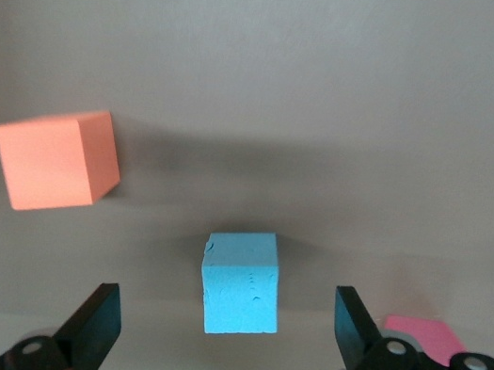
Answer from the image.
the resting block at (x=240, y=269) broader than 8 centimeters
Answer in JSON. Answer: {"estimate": false}
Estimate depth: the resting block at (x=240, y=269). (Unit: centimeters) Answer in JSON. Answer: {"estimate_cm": 27.6}
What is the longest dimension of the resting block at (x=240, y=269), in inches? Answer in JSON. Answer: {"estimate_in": 3.2}
